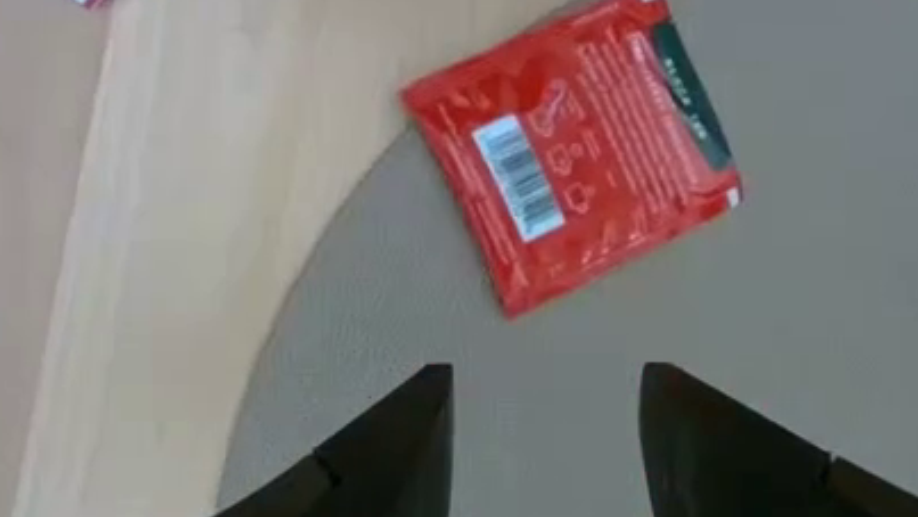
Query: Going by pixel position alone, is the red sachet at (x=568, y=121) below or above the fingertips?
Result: above
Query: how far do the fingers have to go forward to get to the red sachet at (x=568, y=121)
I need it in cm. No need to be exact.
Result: 9 cm
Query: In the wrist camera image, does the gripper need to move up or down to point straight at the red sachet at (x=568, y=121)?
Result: up
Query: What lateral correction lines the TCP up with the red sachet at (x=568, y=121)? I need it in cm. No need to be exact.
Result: 1 cm to the right
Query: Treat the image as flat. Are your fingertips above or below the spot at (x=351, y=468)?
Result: above
